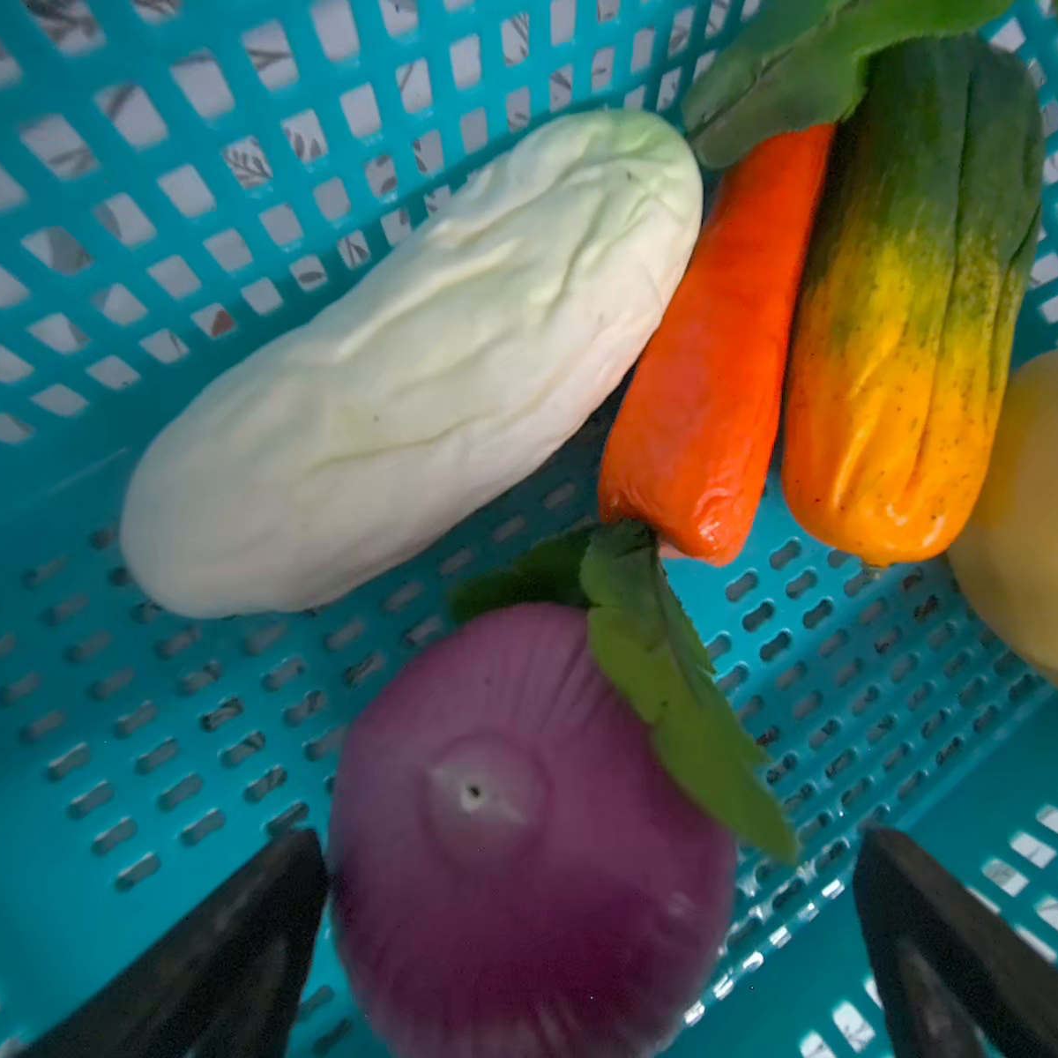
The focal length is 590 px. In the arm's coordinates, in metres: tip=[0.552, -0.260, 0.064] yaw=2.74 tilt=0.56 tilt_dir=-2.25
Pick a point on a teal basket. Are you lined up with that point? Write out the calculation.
Teal basket: at (96, 189)
Where the gripper would land: (585, 865)
Gap right in the picture ≈ -0.075 m
Gap up in the picture ≈ 0.099 m
Picture right, in the arm's axes = (cos(yaw), sin(yaw)) = (cos(2.74), sin(2.74)) = (-0.920, 0.391)
Picture up, in the arm's axes = (-sin(yaw), cos(yaw)) = (-0.391, -0.920)
Move = gap right × picture right + gap up × picture up = -0.075 × (-0.920, 0.391) + 0.099 × (-0.391, -0.920) = (0.030, -0.120) m
Goal = tip + move = (0.552, -0.260) + (0.030, -0.120) = (0.582, -0.380) m
Distance to move = √(0.030² + (-0.120)²) = 0.124 m
Lined up (within 0.02 m)? 0.124 ≥ 0.02, so no
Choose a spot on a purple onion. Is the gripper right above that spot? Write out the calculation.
Purple onion: at (531, 868)
Where the gripper would land: (585, 865)
Gap right in the picture ≈ -0.010 m
Gap up in the picture ≈ 0.006 m
Picture right, in the arm's axes = (cos(yaw), sin(yaw)) = (cos(2.74), sin(2.74)) = (-0.920, 0.391)
Picture up, in the arm's axes = (-sin(yaw), cos(yaw)) = (-0.391, -0.920)
Move = gap right × picture right + gap up × picture up = -0.010 × (-0.920, 0.391) + 0.006 × (-0.391, -0.920) = (0.007, -0.009) m
Goal = tip + move = (0.552, -0.260) + (0.007, -0.009) = (0.559, -0.269) m
Distance to move = √(0.007² + (-0.009)²) = 0.011 m
Lined up (within 0.02 m)? 0.011 < 0.02, so yes
